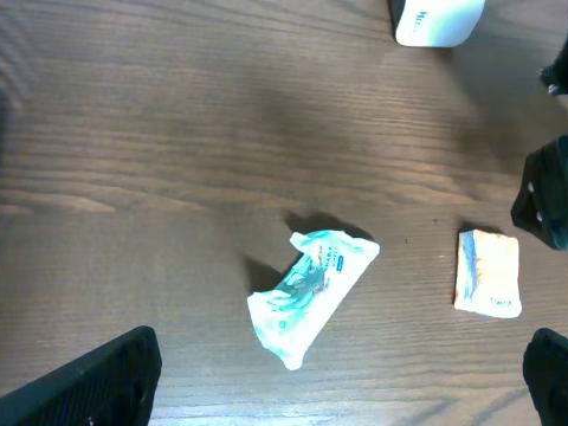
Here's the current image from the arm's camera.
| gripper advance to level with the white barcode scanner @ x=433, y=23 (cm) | 38.1 |
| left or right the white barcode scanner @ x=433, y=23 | right |
